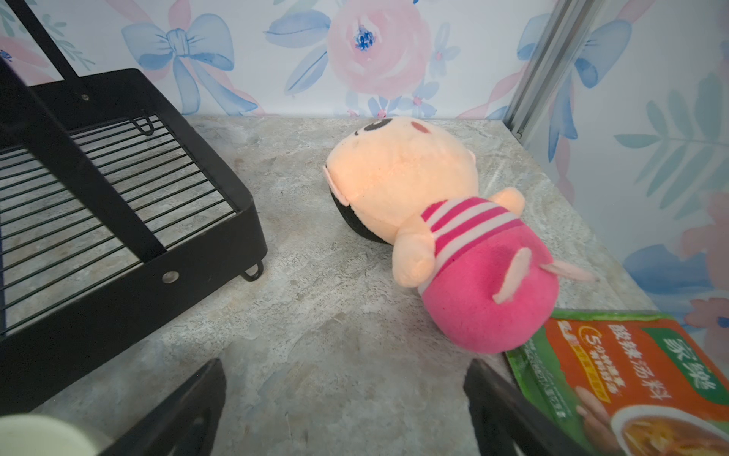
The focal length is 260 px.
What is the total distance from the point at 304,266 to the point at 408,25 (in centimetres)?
33.1

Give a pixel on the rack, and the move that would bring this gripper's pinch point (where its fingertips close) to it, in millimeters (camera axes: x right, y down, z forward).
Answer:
[158,301], offset (-115, -10, 58)

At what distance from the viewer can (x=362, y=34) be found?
1.137ft

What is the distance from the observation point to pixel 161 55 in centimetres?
35.5

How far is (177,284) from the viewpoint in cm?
15.5

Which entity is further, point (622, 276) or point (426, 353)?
point (622, 276)

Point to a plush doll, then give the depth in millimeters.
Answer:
[414, 189], 170 millimeters

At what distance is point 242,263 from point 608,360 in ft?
0.846

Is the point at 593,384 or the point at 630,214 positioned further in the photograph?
the point at 630,214

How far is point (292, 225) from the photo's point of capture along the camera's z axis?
245mm

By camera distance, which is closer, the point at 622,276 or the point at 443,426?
the point at 443,426

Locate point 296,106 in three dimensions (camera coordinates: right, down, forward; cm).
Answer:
(-8.3, -18.0, 40.6)

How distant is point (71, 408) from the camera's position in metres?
0.149

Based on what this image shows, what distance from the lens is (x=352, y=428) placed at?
0.148 metres

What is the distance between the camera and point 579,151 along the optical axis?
325mm

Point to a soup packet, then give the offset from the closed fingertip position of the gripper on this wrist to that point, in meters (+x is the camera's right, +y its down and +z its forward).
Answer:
[631,375], offset (0.182, 0.037, 0.069)

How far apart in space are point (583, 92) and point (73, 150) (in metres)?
0.478

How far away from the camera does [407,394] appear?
15.9 centimetres

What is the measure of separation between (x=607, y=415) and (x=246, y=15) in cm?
48.9

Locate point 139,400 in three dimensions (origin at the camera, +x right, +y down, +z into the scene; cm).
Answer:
(-12.5, 9.6, 15.3)
